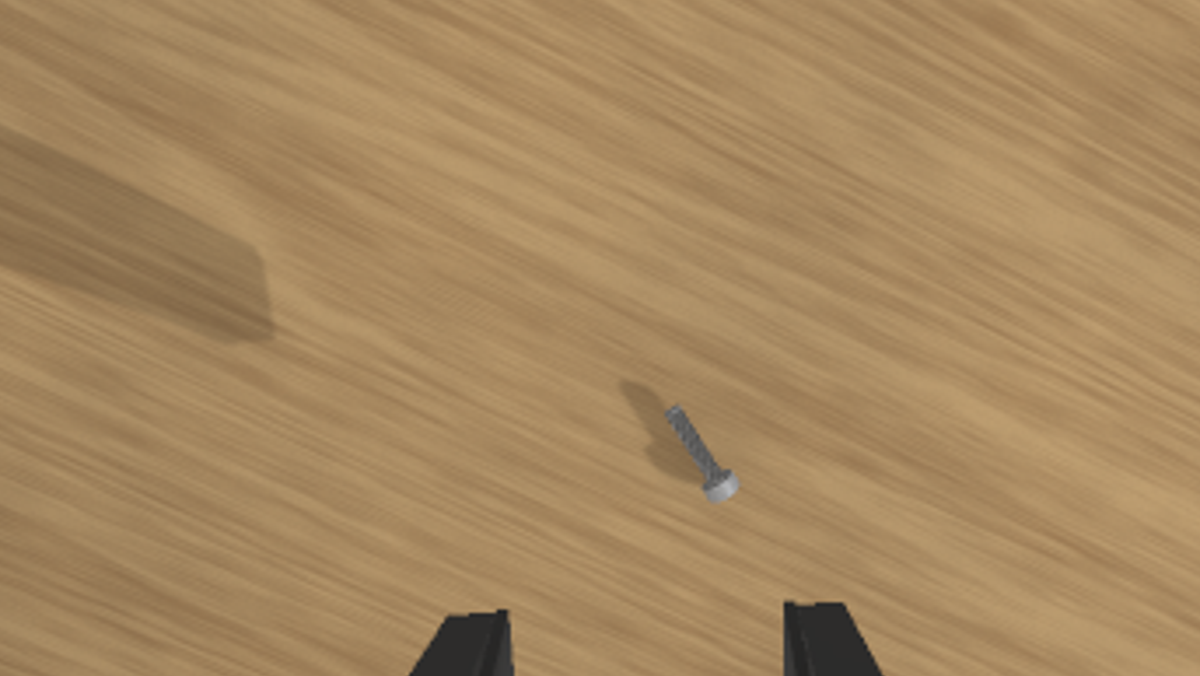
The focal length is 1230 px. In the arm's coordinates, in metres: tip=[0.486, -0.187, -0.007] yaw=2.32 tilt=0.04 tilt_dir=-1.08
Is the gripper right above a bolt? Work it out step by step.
Bolt: at (704, 460)
Spot straight below the gripper: (663, 517)
Offset right in the image ≈ 0.007 m
Offset up in the image ≈ 0.012 m
Image right, in the arm's axes = (cos(yaw), sin(yaw)) = (cos(2.32), sin(2.32)) = (-0.681, 0.732)
Image up, in the arm's axes = (-sin(yaw), cos(yaw)) = (-0.732, -0.681)
Move = offset right × image right + offset up × image up = 0.007 × (-0.681, 0.732) + 0.012 × (-0.732, -0.681) = (-0.014, -0.003) m
Target = tip + move = (0.486, -0.187) + (-0.014, -0.003) = (0.472, -0.190) m
Distance to move = √((-0.014)² + (-0.003)²) = 0.014 m
Lined up (within 0.02 m)? 0.014 < 0.02, so yes
